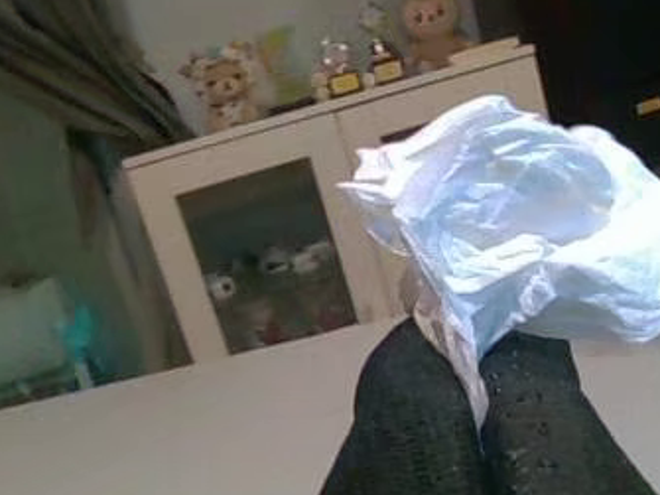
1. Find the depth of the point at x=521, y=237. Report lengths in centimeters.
9.7 cm
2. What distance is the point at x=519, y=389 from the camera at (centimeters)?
7.5 cm
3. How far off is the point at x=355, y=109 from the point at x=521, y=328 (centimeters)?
106.3 cm
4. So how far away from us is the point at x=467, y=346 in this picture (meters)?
0.082 m
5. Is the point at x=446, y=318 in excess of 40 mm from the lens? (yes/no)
yes
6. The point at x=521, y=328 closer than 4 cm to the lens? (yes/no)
no
